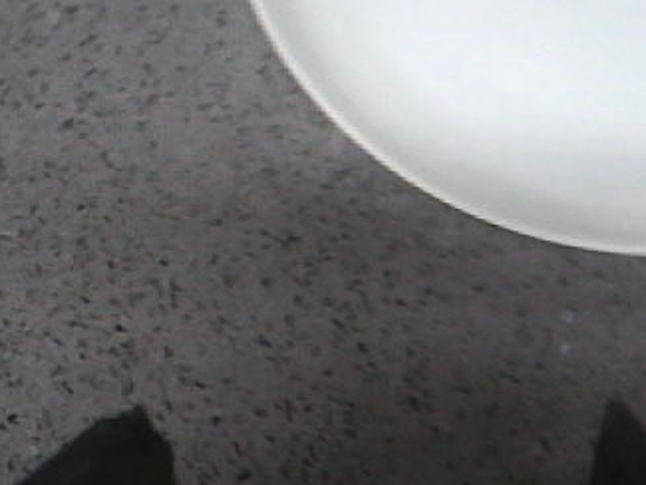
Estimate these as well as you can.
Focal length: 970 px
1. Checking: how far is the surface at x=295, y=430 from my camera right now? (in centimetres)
21.6 centimetres
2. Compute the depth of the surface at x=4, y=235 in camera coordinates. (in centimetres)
23.9 centimetres
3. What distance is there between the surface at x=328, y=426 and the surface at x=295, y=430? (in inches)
0.3 inches
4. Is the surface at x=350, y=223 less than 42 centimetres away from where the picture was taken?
Yes
